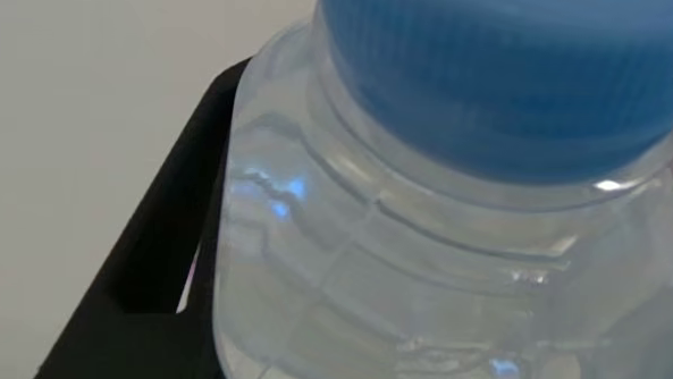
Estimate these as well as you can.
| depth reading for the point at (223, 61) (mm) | 326 |
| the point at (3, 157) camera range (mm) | 301 |
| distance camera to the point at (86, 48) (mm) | 335 |
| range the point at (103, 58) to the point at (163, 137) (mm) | 57 |
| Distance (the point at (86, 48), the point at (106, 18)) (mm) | 20 |
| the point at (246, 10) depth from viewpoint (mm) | 346 |
